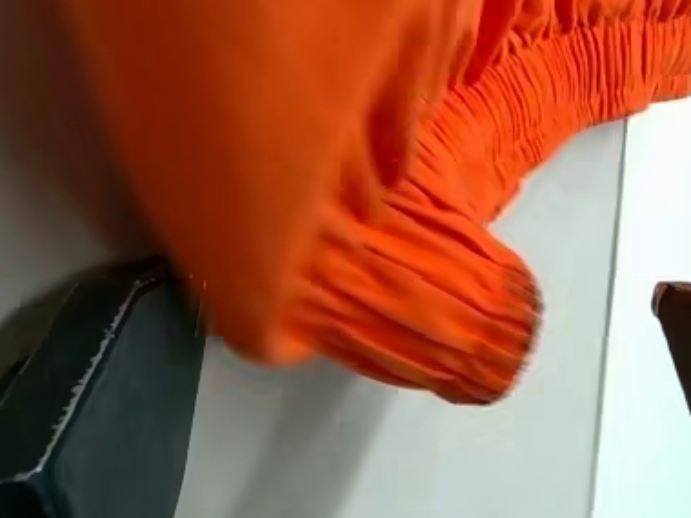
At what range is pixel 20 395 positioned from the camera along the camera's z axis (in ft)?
0.207

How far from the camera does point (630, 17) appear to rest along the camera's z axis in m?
0.157

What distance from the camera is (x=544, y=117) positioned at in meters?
0.139

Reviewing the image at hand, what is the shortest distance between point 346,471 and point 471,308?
4.7cm

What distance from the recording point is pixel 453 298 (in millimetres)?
94

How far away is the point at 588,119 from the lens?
0.523 feet

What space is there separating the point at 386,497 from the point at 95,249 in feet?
0.266

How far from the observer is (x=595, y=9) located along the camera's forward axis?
143 millimetres

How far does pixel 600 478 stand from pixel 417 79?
19.3 cm

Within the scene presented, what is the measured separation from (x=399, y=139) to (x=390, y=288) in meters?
0.019

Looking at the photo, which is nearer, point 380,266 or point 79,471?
point 79,471

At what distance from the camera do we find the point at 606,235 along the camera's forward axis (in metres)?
0.228

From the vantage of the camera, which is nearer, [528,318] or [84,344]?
[84,344]

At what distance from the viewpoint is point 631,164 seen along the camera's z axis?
237mm

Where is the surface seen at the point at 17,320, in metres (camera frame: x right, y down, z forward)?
(-0.035, 0.006, 0.078)

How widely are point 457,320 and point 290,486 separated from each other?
0.042 meters

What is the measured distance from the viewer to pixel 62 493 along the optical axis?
0.193 ft

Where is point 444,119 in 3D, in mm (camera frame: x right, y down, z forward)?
(15, -22, 109)

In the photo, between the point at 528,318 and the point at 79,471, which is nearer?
the point at 79,471

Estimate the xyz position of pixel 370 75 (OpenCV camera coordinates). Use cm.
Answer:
(0.3, -2.0, 7.7)
